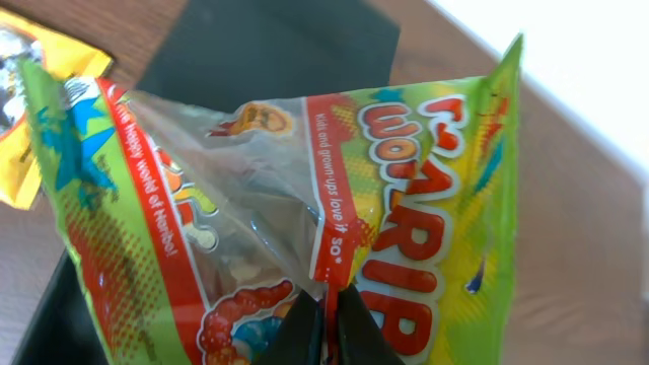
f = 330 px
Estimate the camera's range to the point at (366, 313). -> 73 mm
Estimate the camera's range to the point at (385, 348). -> 59 mm
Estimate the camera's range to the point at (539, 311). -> 430 mm
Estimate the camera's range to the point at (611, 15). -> 388 mm
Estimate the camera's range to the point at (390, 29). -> 356 mm
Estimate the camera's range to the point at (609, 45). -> 429 mm
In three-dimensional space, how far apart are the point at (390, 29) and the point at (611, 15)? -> 273 mm
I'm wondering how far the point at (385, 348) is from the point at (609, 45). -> 558 mm
